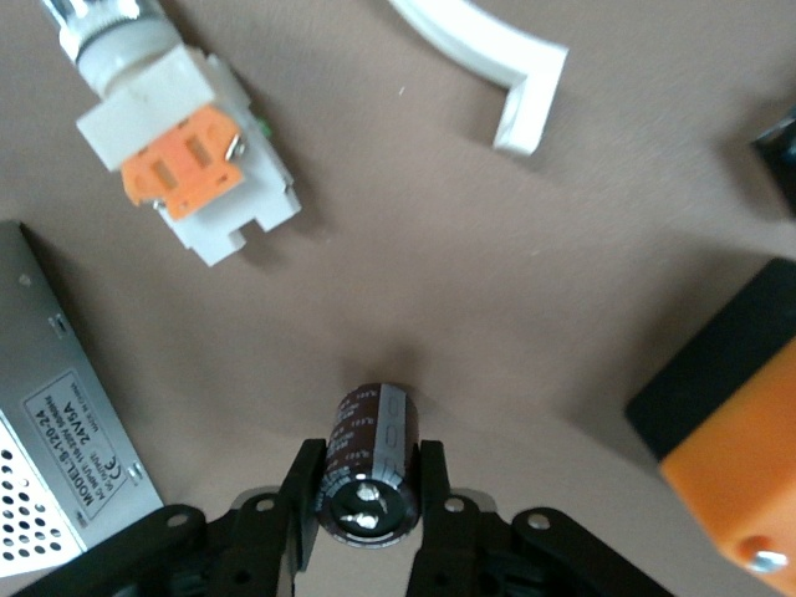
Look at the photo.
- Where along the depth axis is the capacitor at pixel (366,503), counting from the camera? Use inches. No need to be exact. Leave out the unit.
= 5
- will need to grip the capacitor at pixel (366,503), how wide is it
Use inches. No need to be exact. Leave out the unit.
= 1
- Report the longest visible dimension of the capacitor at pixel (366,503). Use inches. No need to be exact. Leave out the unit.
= 2
